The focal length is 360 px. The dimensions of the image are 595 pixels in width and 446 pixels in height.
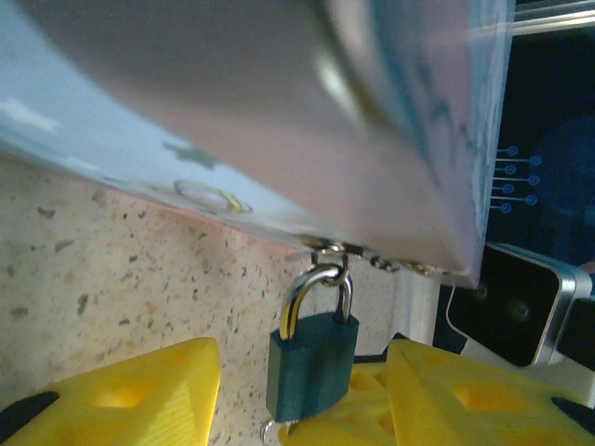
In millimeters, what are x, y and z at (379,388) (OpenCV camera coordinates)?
(29, 58, 125)

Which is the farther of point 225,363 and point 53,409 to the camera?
point 225,363

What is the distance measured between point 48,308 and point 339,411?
82 millimetres

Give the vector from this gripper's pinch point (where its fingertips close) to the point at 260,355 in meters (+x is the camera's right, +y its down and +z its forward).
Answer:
(-0.016, 0.020, 0.054)

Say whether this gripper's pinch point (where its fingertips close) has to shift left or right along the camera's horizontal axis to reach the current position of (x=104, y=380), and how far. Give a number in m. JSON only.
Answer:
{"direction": "left", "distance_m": 0.038}

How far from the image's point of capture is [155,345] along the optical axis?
99mm

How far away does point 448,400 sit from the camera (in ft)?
0.20

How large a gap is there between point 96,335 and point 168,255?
1.04 inches

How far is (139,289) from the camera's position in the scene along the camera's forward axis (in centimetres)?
9.3

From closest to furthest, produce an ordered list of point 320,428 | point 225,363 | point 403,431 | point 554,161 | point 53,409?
point 53,409 → point 403,431 → point 320,428 → point 225,363 → point 554,161

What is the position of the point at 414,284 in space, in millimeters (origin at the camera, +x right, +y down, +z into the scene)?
(136, 72, 420)

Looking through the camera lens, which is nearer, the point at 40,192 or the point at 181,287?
the point at 40,192

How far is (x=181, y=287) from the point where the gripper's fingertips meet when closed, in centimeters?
4.0

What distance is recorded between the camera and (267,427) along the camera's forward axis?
0.516 ft

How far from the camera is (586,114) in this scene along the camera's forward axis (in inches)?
25.00

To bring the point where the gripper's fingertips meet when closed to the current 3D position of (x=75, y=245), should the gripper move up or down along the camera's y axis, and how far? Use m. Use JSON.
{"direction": "up", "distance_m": 0.029}

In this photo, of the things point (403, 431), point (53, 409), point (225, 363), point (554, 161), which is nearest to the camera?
point (53, 409)

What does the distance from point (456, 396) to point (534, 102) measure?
2.562ft

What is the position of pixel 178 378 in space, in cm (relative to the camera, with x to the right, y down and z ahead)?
(-2.2, 2.9, 6.8)

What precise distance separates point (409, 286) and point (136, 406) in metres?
0.37

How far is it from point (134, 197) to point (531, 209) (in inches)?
28.87

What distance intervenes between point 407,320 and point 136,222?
377 mm

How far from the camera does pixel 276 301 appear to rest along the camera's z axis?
154 millimetres

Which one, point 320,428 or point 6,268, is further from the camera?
point 320,428

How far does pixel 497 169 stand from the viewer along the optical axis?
68.8 centimetres

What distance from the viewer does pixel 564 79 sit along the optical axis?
658mm

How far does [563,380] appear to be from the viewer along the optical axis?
134mm
